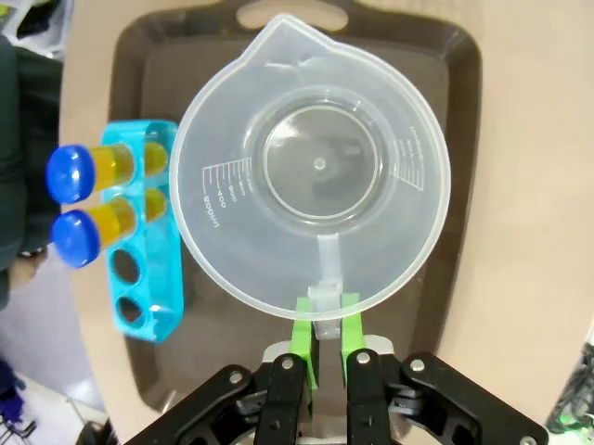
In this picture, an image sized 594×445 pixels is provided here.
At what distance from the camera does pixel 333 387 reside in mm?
307

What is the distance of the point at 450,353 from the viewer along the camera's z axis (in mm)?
292

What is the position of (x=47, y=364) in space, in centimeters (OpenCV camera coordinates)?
(-160.9, 87.5, 159.5)

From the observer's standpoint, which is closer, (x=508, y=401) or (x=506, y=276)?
(x=506, y=276)

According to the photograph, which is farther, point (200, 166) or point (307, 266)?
point (307, 266)

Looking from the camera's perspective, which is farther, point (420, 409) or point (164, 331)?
point (164, 331)

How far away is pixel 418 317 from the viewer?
0.911ft

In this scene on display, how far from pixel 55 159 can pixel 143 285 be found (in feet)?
0.380

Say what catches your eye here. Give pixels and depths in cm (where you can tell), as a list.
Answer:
- blue four-hole rack [153, 279]: 23.9 cm
- dark tray [464, 93]: 21.8 cm
- clear measuring beaker [316, 177]

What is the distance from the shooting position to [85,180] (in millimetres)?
159

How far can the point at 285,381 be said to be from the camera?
0.095 meters

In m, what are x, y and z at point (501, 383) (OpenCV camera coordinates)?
(0.223, 0.172, 0.297)

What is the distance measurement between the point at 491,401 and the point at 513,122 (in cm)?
24.6

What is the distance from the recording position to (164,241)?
25.3 cm

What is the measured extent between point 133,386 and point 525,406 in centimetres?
48.1

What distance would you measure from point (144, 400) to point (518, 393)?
0.423 metres

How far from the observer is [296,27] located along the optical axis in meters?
0.088

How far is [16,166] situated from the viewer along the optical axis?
1.017 feet
